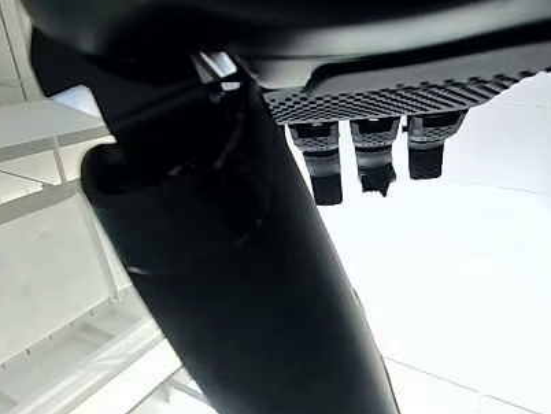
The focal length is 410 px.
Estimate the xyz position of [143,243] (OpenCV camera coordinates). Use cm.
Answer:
(-1.9, 0.5, 6.4)

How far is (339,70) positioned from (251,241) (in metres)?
0.029

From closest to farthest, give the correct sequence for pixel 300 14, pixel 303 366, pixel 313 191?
pixel 300 14 → pixel 303 366 → pixel 313 191

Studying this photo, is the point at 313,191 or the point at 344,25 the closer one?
the point at 344,25

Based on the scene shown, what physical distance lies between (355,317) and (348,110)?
0.148 feet

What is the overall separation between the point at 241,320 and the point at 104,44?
44 millimetres

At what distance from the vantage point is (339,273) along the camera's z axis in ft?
0.254

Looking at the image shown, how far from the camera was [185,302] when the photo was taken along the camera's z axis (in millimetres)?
68

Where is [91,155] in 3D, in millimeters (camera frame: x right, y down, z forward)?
(-27, -8, 66)

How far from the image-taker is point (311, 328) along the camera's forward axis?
72 millimetres

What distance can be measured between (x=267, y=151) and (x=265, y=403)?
46 millimetres

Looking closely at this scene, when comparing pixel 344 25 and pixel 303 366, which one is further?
pixel 303 366

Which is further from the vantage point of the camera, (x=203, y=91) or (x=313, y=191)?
(x=313, y=191)

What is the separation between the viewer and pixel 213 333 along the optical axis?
0.228 feet

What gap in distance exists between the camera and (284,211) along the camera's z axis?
0.068 metres

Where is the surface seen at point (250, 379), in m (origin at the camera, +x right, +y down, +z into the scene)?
(-0.004, 0.031, 0.073)

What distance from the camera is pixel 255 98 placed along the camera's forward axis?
0.064 meters

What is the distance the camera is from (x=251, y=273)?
67 mm

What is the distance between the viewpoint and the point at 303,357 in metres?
0.073

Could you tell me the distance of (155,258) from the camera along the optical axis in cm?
6.5

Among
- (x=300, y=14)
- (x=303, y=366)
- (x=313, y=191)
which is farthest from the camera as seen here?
(x=313, y=191)
